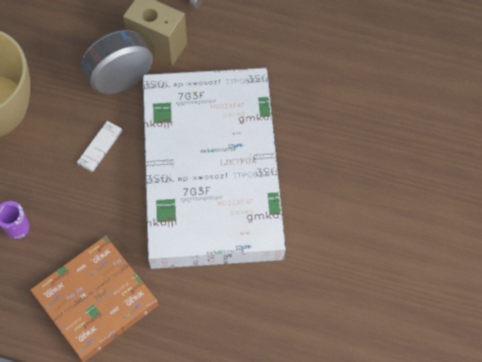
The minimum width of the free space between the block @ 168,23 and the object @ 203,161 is 3cm.
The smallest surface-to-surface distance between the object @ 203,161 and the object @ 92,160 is 3cm.
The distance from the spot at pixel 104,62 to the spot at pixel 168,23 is 10cm.
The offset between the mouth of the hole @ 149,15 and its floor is 2cm.
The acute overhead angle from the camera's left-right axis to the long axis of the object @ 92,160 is 60°.
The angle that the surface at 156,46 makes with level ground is 90°.
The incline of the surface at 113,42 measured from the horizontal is 1°.
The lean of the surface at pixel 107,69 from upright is 1°.
